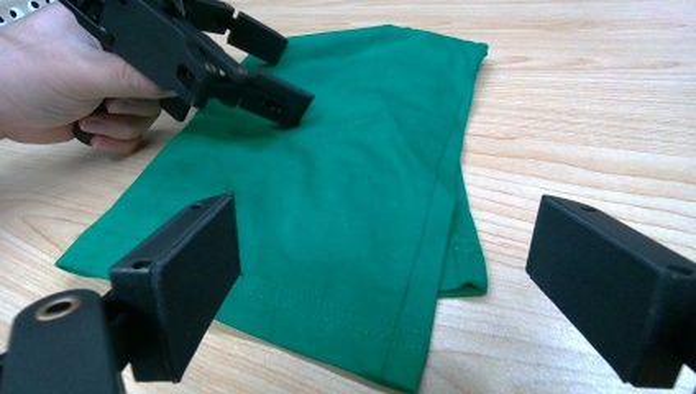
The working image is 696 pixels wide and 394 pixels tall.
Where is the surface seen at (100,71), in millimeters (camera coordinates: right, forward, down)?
(-126, 181, -64)

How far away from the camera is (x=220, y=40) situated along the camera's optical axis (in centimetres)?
33.5

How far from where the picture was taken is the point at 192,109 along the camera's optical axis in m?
0.257

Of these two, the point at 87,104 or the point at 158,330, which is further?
the point at 87,104

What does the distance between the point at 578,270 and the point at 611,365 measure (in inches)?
0.76

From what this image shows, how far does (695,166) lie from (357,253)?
0.524 ft

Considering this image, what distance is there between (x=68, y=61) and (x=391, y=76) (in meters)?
0.177

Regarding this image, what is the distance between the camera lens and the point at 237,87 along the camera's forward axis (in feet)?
0.606

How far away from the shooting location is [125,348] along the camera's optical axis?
0.201ft

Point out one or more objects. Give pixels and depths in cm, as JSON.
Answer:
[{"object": "cloth", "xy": [361, 164], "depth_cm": 18.3}]

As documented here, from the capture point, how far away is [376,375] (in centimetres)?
11.7

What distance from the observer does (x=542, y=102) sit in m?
0.212

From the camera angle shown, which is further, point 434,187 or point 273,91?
point 273,91

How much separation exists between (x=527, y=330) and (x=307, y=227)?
0.094 m

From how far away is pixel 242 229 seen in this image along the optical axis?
0.540 ft

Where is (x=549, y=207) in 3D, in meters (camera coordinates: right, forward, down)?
(0.050, 0.088, 0.003)

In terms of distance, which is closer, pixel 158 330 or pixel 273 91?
pixel 158 330

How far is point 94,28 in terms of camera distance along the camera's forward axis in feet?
0.552
